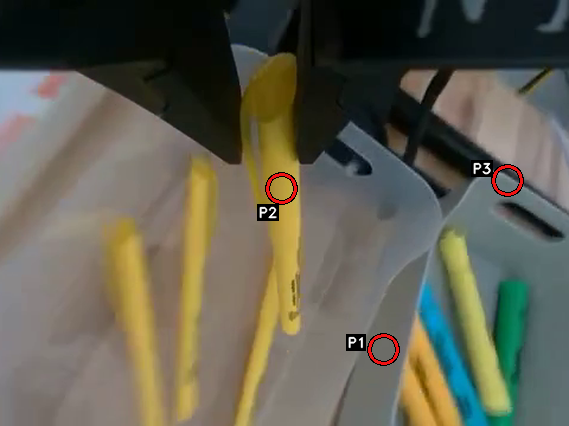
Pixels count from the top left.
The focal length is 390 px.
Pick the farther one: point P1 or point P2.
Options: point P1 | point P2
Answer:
point P1
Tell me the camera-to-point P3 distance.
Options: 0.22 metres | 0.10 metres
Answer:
0.22 metres
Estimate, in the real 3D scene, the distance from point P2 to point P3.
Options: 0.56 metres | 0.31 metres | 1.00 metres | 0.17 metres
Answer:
0.17 metres
